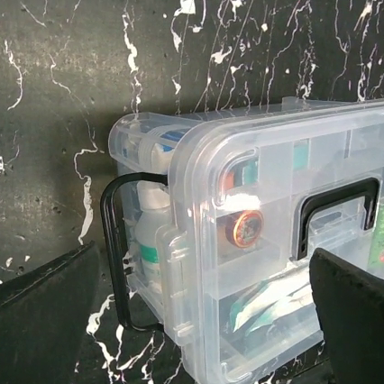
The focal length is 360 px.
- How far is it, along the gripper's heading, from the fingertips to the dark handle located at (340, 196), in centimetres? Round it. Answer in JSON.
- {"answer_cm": 7}
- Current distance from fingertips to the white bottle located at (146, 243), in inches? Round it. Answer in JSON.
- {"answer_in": 5}
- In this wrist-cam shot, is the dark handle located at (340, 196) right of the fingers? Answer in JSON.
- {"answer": true}
